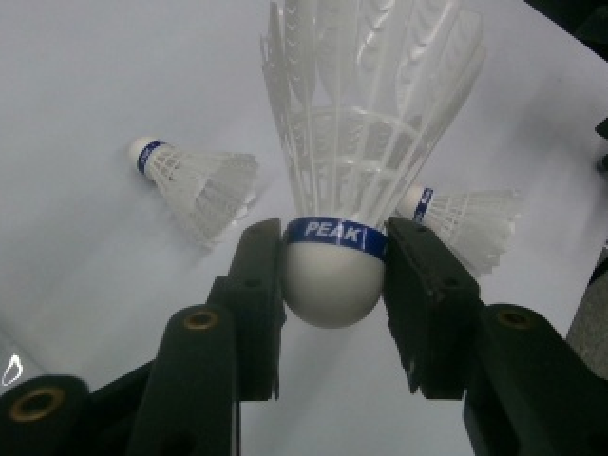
Query: what's the real distance the point at <513, 346> to the point at <386, 181>
A) 0.04 meters B) 0.02 meters C) 0.08 meters D) 0.14 meters
Result: A
Query: Using depth, how far is the point at <477, 373> from the point at <0, 170>?
A) 0.14 meters B) 0.29 meters C) 0.03 meters D) 0.07 meters
Result: B
Query: Given the point at <513, 346> and the point at <348, 350>, return the one farther from the camera.
A) the point at <513, 346> B) the point at <348, 350>
Result: B
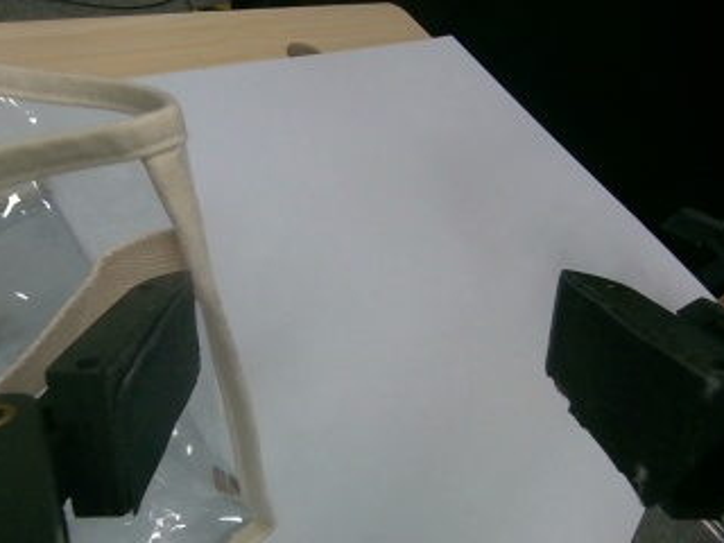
Query: what's the real distance the point at <541, 191> to the point at <132, 485>
A) 0.28 meters B) 0.57 meters
Result: B
Query: Using depth, how far is the point at <697, 311> from the point at <614, 496>?
A) 0.15 meters B) 0.07 meters C) 0.30 meters
Result: A
Query: Given the point at <231, 50> and the point at <593, 211>, return the one farther from the camera.
A) the point at <593, 211> B) the point at <231, 50>
Result: A
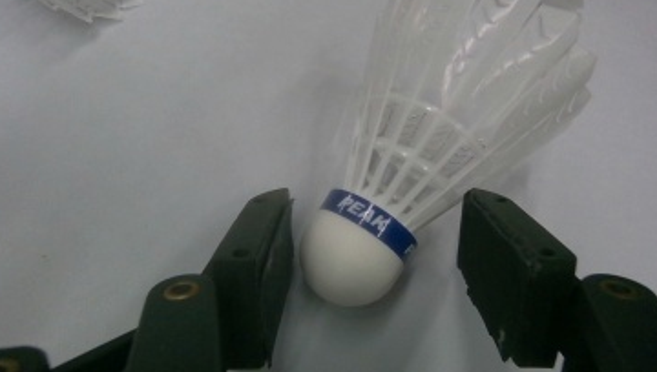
Query: what's the real distance the point at <232, 2> to the point at <285, 112>
A) 0.03 meters B) 0.02 meters C) 0.06 meters D) 0.04 meters
Result: C
Query: Using depth, how far is the point at <566, 272> from the point at <90, 135>?
A) 0.13 meters B) 0.06 meters
Result: A
Query: Given the point at <232, 2> and the point at <271, 281>, return the one farther from the camera.
A) the point at <232, 2> B) the point at <271, 281>
Result: A
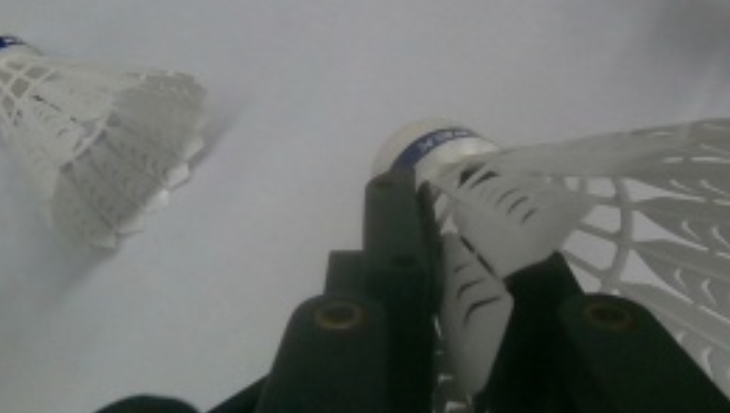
Query: what's the real distance the point at <683, 113> to the point at <262, 293>
A) 0.12 meters B) 0.24 meters
Result: B
Query: Using depth, how far is the point at <374, 231> from the point at <599, 361>?
A) 0.08 meters B) 0.04 meters
Result: B
Query: Given the point at <683, 113> and the point at <153, 57>, return the one farther from the camera.
A) the point at <153, 57> B) the point at <683, 113>
Result: B
